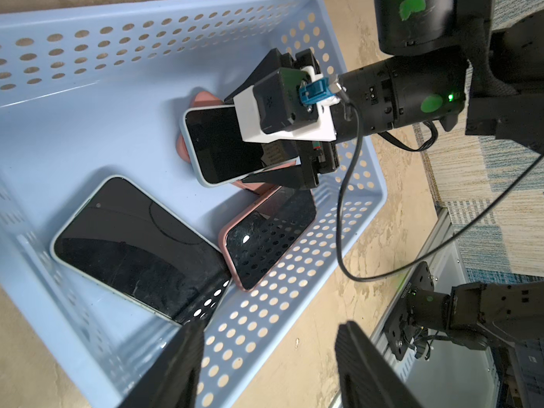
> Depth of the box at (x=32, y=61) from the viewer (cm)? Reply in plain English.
From where the picture was taken, the box at (x=32, y=61) is about 15.5 cm away.
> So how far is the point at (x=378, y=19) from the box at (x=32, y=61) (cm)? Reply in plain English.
The point at (x=378, y=19) and the box at (x=32, y=61) are 22.3 cm apart.
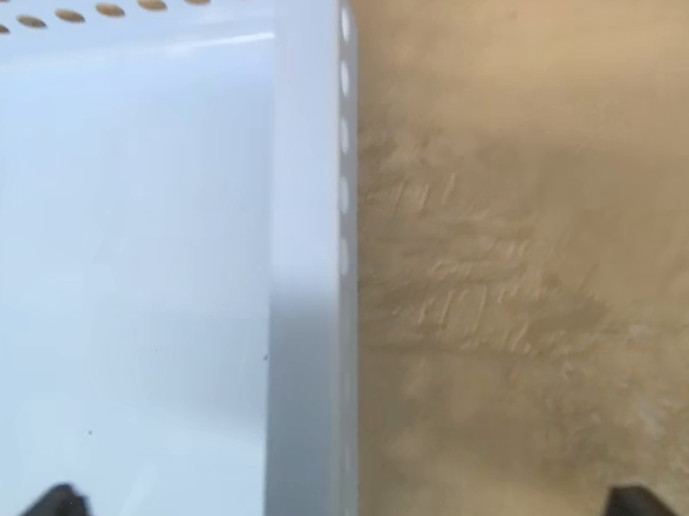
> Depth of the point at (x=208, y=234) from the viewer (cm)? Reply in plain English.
From where the picture was taken, the point at (x=208, y=234) is about 18.2 cm away.
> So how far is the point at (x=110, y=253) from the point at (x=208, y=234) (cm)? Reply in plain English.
The point at (x=110, y=253) and the point at (x=208, y=234) are 3.5 cm apart.
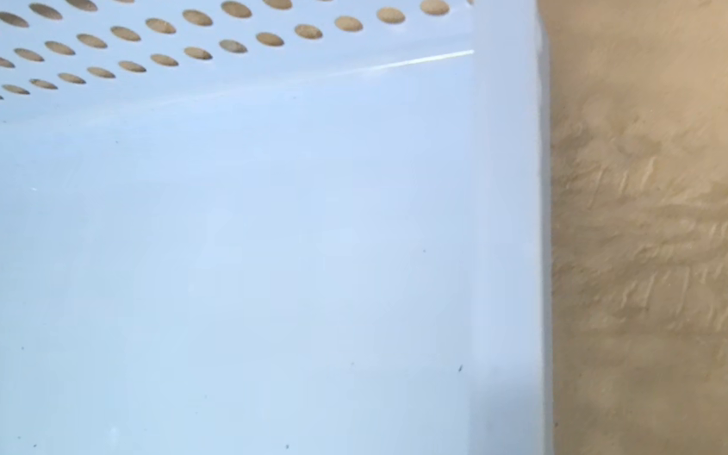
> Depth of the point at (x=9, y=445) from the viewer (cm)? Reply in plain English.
From where the picture was taken, the point at (x=9, y=445) is about 24.2 cm away.
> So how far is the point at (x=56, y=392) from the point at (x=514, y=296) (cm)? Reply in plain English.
The point at (x=56, y=392) and the point at (x=514, y=296) are 20.2 cm apart.
